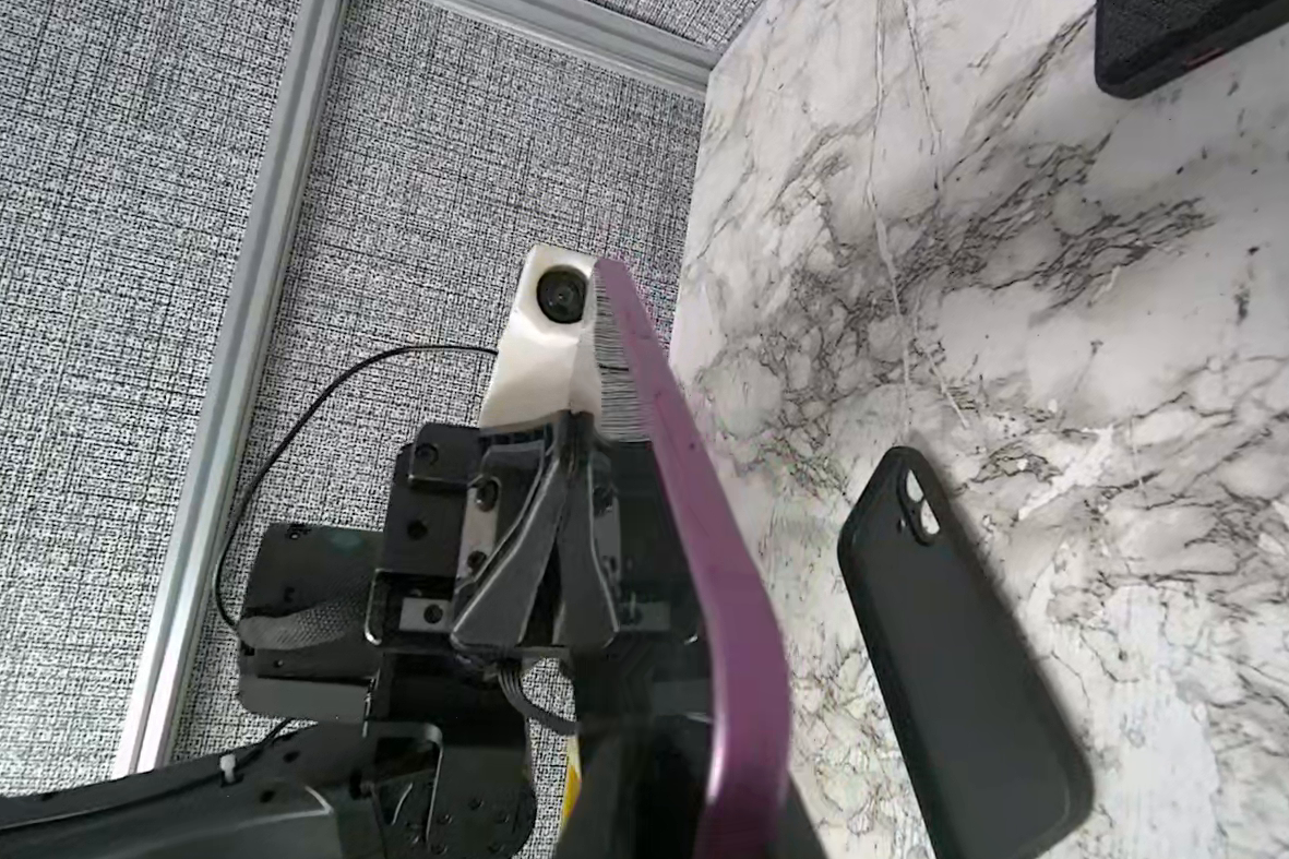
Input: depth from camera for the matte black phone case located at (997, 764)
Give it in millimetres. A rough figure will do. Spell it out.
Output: Two hundred fifty-eight millimetres.
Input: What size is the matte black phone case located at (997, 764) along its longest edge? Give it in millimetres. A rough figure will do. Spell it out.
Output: One hundred fifty-three millimetres.
